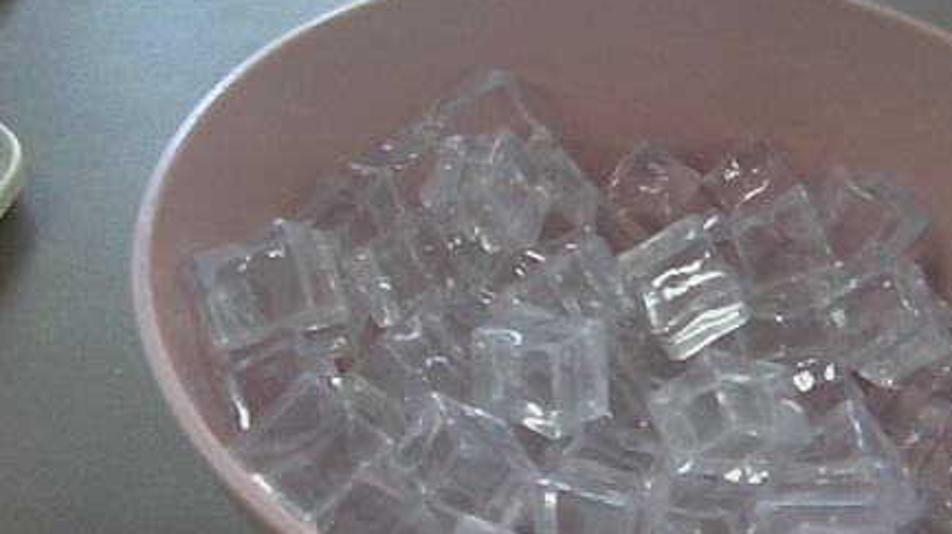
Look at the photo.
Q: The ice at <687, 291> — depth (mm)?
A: 243 mm
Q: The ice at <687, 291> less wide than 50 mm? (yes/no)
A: Yes
